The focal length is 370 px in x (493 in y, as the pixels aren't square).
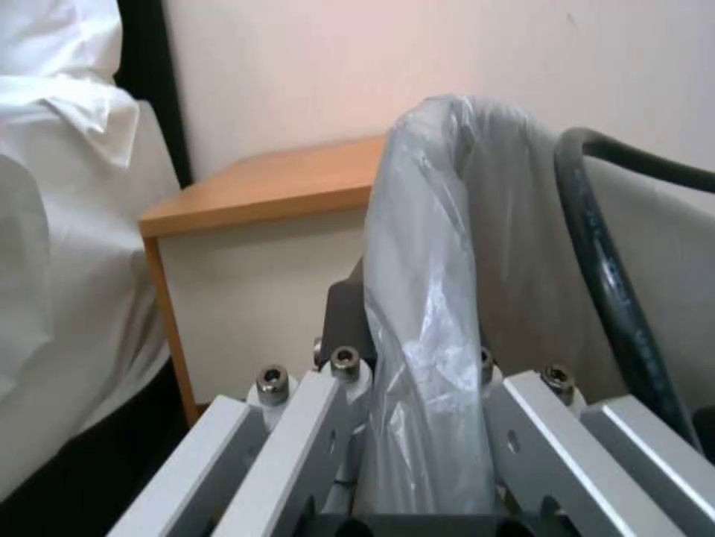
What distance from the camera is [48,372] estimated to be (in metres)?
0.304

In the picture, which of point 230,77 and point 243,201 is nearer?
point 243,201

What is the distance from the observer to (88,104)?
38.3 cm

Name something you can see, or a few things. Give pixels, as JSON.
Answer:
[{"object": "translucent bag", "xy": [424, 336]}, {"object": "nightstand", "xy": [283, 187]}]

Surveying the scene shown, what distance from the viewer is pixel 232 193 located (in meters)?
0.359

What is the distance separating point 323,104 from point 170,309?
1.232 feet

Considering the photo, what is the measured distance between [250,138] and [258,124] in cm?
2.4

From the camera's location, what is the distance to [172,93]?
1.968 ft

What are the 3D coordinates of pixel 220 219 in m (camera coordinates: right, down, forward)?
(-0.119, -0.032, 0.313)

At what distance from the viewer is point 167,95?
1.953ft

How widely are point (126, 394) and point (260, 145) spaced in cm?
37.4

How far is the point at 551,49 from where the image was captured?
579 millimetres

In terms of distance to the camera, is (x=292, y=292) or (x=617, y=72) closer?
(x=292, y=292)

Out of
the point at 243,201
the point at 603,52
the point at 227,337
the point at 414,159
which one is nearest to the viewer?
the point at 414,159

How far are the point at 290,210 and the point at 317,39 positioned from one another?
378 millimetres

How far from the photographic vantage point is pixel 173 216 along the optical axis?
0.315m

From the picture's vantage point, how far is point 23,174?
18.9 centimetres

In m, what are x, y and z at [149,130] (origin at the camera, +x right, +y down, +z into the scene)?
(-0.287, -0.141, 0.496)
